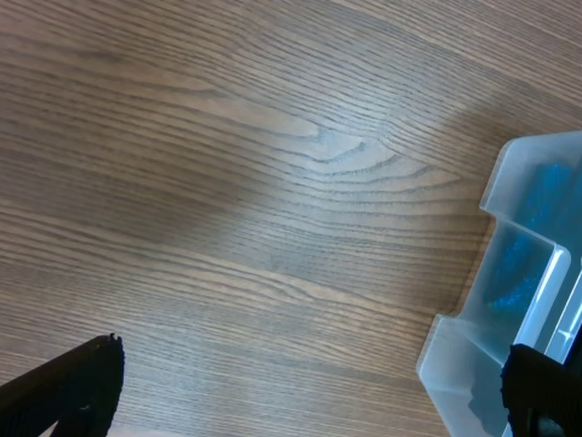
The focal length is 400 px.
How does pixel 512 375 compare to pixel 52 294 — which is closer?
pixel 512 375

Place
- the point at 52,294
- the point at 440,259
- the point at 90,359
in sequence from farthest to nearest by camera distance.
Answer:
the point at 440,259, the point at 52,294, the point at 90,359

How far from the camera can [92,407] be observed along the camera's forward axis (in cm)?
8.6

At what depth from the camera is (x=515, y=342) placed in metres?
0.250

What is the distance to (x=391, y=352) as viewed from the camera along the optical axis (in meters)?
0.354

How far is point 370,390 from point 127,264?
240mm

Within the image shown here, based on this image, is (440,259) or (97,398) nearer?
(97,398)

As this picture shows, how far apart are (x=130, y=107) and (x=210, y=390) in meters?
0.235

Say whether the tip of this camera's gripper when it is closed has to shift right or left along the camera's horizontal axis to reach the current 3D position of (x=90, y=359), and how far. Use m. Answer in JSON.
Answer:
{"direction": "left", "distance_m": 0.046}

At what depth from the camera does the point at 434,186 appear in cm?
32.5

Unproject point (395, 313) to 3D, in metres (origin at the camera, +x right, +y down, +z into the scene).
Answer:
(0.094, 0.085, 0.346)

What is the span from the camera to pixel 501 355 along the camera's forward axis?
1.045 ft

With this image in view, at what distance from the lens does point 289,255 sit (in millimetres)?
322

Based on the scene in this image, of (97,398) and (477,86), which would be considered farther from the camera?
(477,86)

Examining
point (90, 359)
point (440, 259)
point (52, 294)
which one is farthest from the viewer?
point (440, 259)

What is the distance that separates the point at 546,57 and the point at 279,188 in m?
0.247

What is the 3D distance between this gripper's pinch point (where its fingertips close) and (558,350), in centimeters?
19.4

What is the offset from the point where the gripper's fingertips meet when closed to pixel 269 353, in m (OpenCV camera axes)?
(-0.022, 0.082, 0.243)

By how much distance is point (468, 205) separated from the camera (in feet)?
1.094

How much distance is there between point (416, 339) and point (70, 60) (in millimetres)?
352

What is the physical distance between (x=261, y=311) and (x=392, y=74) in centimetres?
21.6

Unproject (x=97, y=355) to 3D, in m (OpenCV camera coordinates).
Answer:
(-0.042, 0.030, 0.087)

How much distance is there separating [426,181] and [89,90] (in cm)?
26.2

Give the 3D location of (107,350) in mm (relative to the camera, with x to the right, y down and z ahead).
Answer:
(-42, 30, 91)

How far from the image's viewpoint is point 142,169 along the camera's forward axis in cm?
29.3

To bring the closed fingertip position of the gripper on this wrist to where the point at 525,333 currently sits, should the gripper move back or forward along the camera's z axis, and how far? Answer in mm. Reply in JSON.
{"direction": "forward", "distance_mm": 150}

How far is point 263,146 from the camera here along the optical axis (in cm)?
30.0
